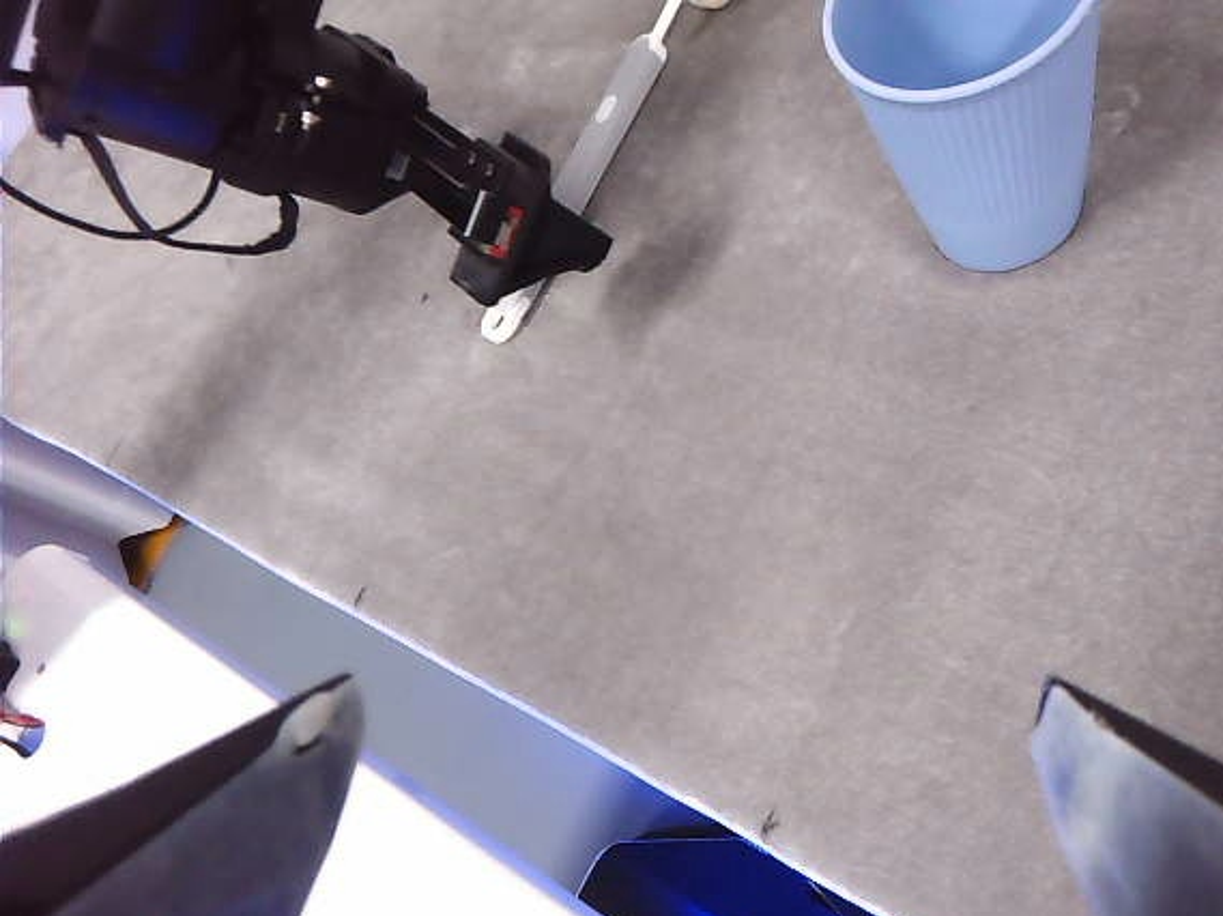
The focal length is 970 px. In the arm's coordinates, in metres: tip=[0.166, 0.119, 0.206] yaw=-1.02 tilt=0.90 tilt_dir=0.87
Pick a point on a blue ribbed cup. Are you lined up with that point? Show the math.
Blue ribbed cup: at (972, 87)
Going straight down, the gripper lands at: (932, 871)
Offset right in the picture ≈ 0.048 m
Offset up in the picture ≈ 0.189 m
Picture right, in the arm's axes = (cos(yaw), sin(yaw)) = (cos(-1.02), sin(-1.02)) = (0.523, -0.852)
Picture up, in the arm's axes = (-sin(yaw), cos(yaw)) = (0.852, 0.523)
Move = offset right × picture right + offset up × picture up = 0.048 × (0.523, -0.852) + 0.189 × (0.852, 0.523) = (0.186, 0.058) m
Target = tip + move = (0.166, 0.119) + (0.186, 0.058) = (0.352, 0.177) m
Distance to move = √(0.186² + 0.058²) = 0.195 m
Lined up (within 0.02 m)? 0.195 ≥ 0.02, so no
